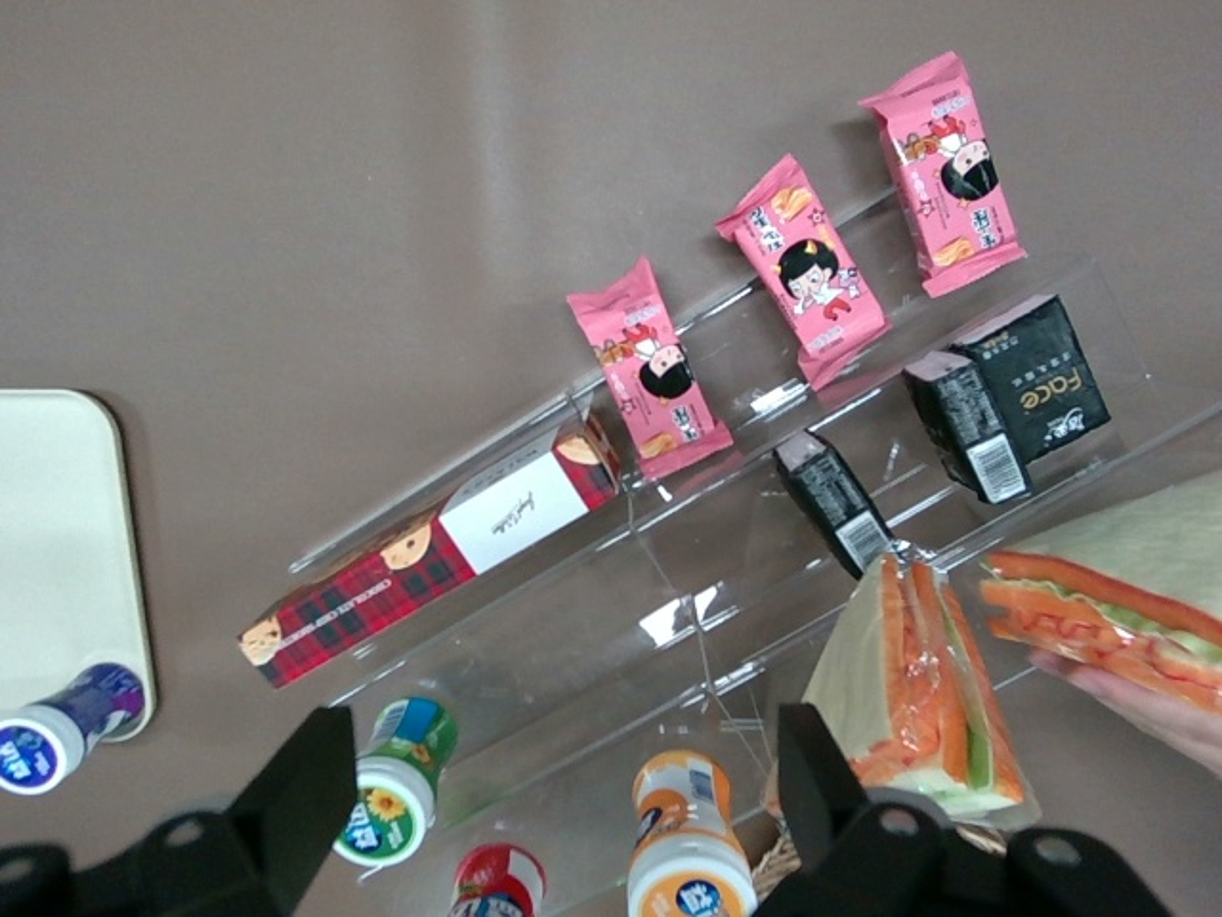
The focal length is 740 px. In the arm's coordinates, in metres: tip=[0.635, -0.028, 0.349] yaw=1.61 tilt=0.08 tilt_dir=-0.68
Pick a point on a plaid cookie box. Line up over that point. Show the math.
Plaid cookie box: pixel (430, 558)
Going straight down, the gripper lands at: (632, 444)
Gap right in the image ≈ -0.109 m
Gap up in the image ≈ -0.047 m
Image right, in the arm's axes = (cos(yaw), sin(yaw)) = (cos(1.61), sin(1.61)) = (-0.039, 0.999)
Image up, in the arm's axes = (-sin(yaw), cos(yaw)) = (-0.999, -0.039)
Move = gap right × image right + gap up × image up = -0.109 × (-0.039, 0.999) + (-0.047) × (-0.999, -0.039) = (0.051, -0.107) m
Target = tip + move = (0.635, -0.028) + (0.051, -0.107) = (0.686, -0.135) m
Distance to move = √(0.051² + (-0.107)²) = 0.119 m
Lined up to begin with (within 0.02 m)? 0.119 ≥ 0.02, so no
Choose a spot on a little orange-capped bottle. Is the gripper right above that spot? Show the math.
Little orange-capped bottle: pixel (690, 826)
Going straight down, the gripper lands at: (632, 444)
Gap right in the image ≈ 0.030 m
Gap up in the image ≈ -0.144 m
Image right, in the arm's axes = (cos(yaw), sin(yaw)) = (cos(1.61), sin(1.61)) = (-0.039, 0.999)
Image up, in the arm's axes = (-sin(yaw), cos(yaw)) = (-0.999, -0.039)
Move = gap right × image right + gap up × image up = 0.030 × (-0.039, 0.999) + (-0.144) × (-0.999, -0.039) = (0.143, 0.036) m
Target = tip + move = (0.635, -0.028) + (0.143, 0.036) = (0.778, 0.008) m
Distance to move = √(0.143² + 0.036²) = 0.147 m
Lined up (within 0.02 m)? 0.147 ≥ 0.02, so no
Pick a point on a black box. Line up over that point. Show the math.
Black box: pixel (1037, 400)
Going straight down, the gripper lands at: (632, 444)
Gap right in the image ≈ 0.211 m
Gap up in the image ≈ 0.038 m
Image right, in the arm's axes = (cos(yaw), sin(yaw)) = (cos(1.61), sin(1.61)) = (-0.039, 0.999)
Image up, in the arm's axes = (-sin(yaw), cos(yaw)) = (-0.999, -0.039)
Move = gap right × image right + gap up × image up = 0.211 × (-0.039, 0.999) + 0.038 × (-0.999, -0.039) = (-0.046, 0.209) m
Target = tip + move = (0.635, -0.028) + (-0.046, 0.209) = (0.589, 0.181) m
Distance to move = √((-0.046)² + 0.209²) = 0.214 m
Lined up to begin with (within 0.02 m)? 0.214 ≥ 0.02, so no
